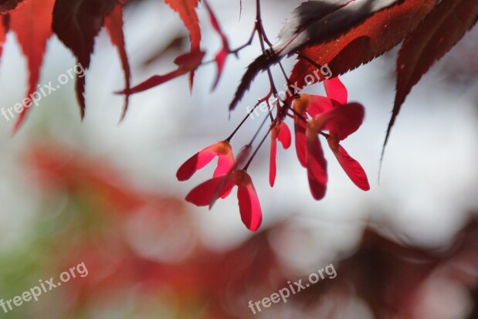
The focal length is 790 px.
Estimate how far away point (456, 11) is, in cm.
18.4
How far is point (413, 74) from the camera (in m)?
0.180
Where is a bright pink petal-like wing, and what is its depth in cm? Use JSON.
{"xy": [316, 167], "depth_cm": 18.0}
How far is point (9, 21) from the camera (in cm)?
20.2
